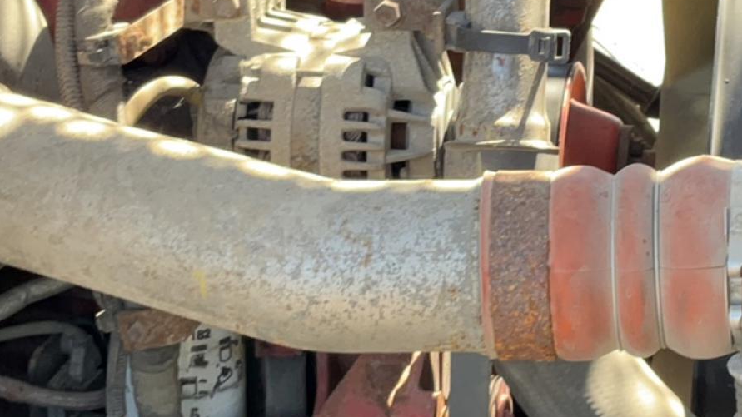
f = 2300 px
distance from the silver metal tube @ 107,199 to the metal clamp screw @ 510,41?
approximately 0.9 feet
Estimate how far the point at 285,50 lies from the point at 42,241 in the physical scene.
approximately 0.8 feet
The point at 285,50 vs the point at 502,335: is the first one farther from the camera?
yes
